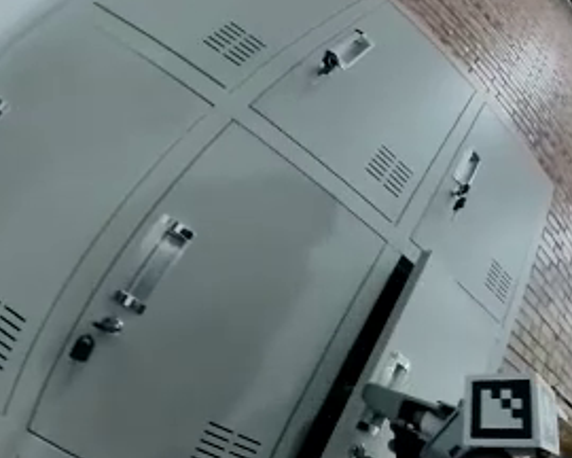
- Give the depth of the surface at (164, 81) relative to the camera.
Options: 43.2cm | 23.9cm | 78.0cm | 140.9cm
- 43.2cm
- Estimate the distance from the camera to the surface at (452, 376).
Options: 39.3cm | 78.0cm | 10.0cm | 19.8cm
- 39.3cm
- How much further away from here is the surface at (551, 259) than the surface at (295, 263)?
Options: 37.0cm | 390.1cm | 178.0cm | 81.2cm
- 81.2cm
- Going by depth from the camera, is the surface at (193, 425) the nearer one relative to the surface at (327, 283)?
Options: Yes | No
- Yes
